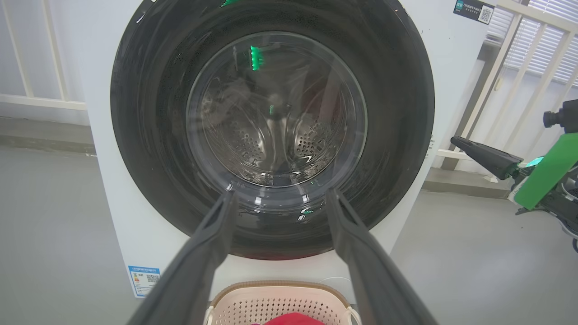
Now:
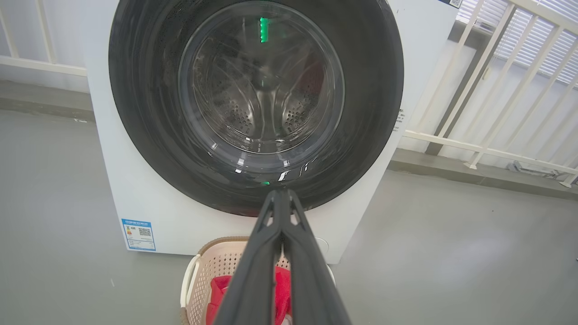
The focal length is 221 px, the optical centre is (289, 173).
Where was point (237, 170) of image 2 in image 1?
[254, 211]
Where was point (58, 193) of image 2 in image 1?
[63, 235]
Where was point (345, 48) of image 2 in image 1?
[367, 75]
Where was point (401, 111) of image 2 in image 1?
[431, 137]
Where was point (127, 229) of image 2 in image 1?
[134, 277]
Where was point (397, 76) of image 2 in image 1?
[427, 100]
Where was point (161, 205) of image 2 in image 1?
[170, 250]
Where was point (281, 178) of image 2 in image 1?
[301, 216]
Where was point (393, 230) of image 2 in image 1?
[419, 257]
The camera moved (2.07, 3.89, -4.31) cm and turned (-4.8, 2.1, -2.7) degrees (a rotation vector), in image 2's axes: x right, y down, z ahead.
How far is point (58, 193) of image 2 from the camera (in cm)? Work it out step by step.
Same point in image 1: (63, 235)
Lens distortion: too large to triangulate
Estimated depth ≈ 64.6 cm
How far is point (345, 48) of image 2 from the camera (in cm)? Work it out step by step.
Same point in image 1: (367, 75)
Lens distortion: small
Without the rotation = (367, 75) rotated by (4.8, -2.1, 2.7) degrees = (366, 57)
Disparity in x = 366 - 345 = 21 px
Pixels from centre = 366 - 289 = 77 px
Depth = (focal length · move right - pixels from centre · move ahead) / disparity = (221 · 2.07 - 77 · (-4.31)) / 21 = (457.47 - (-331.87)) / 21 = 789.34 / 21 = 37.6 cm
